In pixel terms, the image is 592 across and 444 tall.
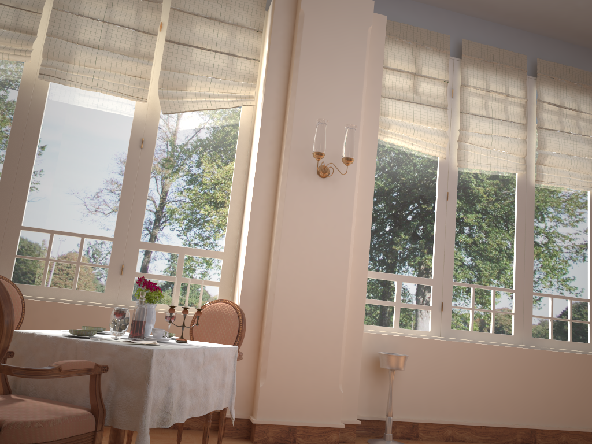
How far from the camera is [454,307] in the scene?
4509mm

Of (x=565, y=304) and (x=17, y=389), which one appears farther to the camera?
(x=565, y=304)

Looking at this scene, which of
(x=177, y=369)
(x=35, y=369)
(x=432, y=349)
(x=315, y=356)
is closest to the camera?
(x=35, y=369)

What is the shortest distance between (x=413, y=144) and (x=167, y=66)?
2182mm

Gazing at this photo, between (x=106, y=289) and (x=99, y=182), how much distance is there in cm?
81

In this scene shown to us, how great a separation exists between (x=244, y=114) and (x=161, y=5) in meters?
1.05

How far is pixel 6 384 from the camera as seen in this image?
6.93 ft

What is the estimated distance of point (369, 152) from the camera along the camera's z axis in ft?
13.5

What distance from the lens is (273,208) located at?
3848 millimetres

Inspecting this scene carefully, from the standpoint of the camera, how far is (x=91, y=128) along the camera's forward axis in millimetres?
3940

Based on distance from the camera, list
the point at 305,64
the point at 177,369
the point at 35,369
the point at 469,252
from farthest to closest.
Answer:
1. the point at 469,252
2. the point at 305,64
3. the point at 177,369
4. the point at 35,369

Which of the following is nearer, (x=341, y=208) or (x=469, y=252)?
(x=341, y=208)

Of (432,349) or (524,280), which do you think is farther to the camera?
(524,280)

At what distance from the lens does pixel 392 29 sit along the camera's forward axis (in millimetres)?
4713

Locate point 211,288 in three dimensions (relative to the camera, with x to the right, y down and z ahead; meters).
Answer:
(-0.66, 0.47, 4.00)

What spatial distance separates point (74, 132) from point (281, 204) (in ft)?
5.53

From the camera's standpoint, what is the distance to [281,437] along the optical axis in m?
3.47

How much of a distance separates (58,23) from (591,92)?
4.98 metres

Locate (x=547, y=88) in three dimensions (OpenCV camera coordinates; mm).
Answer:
(2494, -1391, 5090)

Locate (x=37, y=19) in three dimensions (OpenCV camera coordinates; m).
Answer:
(-1.90, -1.53, 3.76)

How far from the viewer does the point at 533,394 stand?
174 inches

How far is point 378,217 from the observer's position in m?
4.46

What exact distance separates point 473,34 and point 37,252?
14.5 ft
